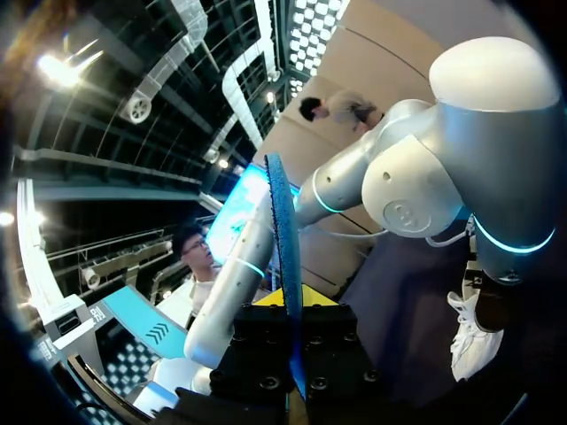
Question: Need the closer of the spot at <373, 267> and the spot at <198, 171> to the camera. Answer in JSON.
Answer: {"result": "spot at <373, 267>"}

Question: Okay, the spot at <212, 128> versus the spot at <326, 82>: which one's closer to the camera? Answer in JSON.
Answer: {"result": "spot at <326, 82>"}

Question: Distance from camera to the spot at <243, 147>: does it exceed 14 m? Answer in JSON.
Answer: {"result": false}

Question: From this vantage point, how far off is the spot at <354, 85>, in meters? Answer in JSON.
Answer: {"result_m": 1.79}

Question: How far from the camera would you say the spot at <391, 297> is, in meters? Answer in JSON.
Answer: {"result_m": 0.60}

